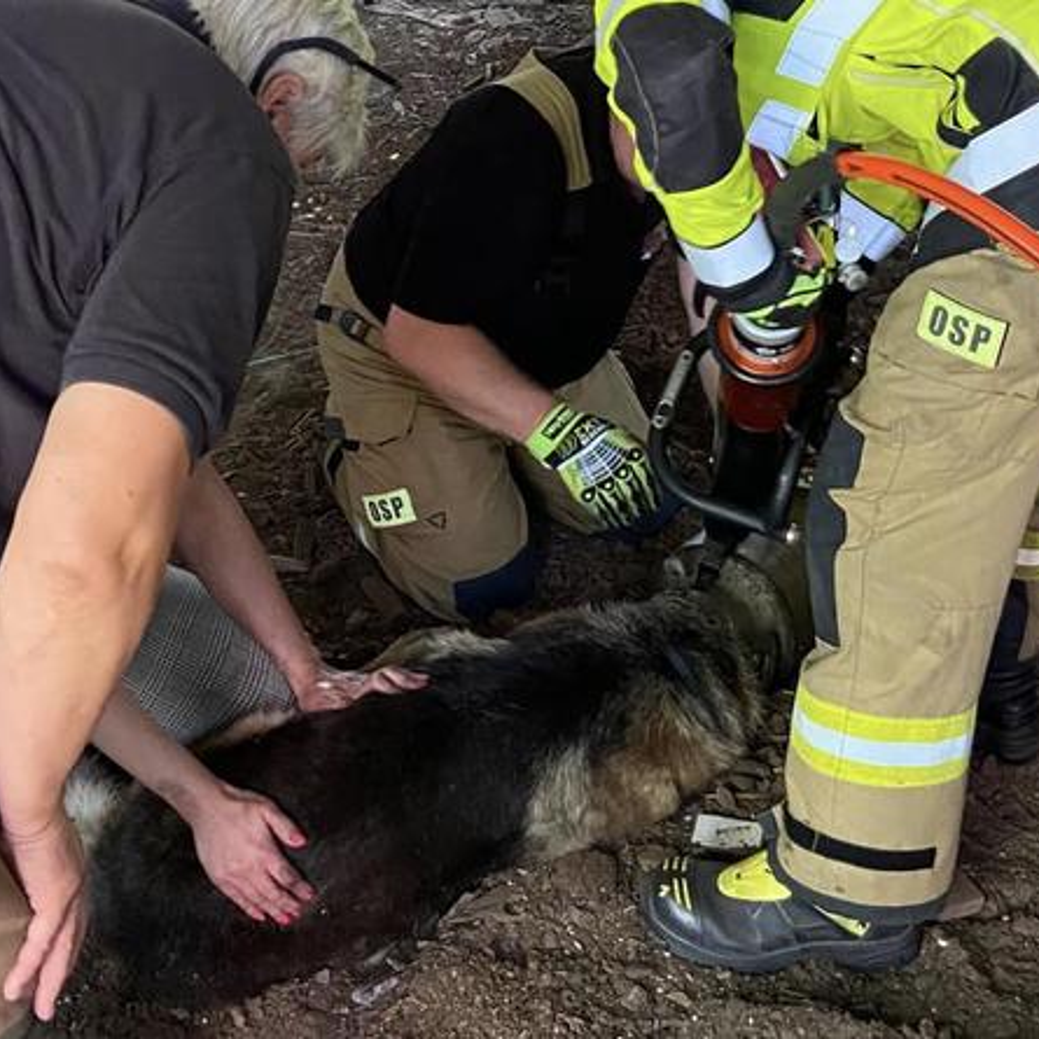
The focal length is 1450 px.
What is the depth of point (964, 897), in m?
2.832
